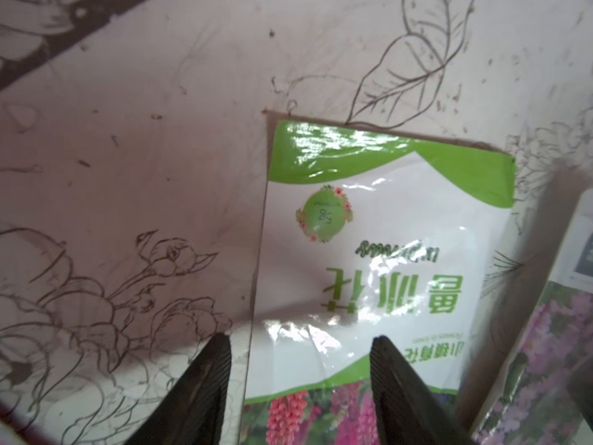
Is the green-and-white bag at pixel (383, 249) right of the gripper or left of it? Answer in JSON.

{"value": "right"}

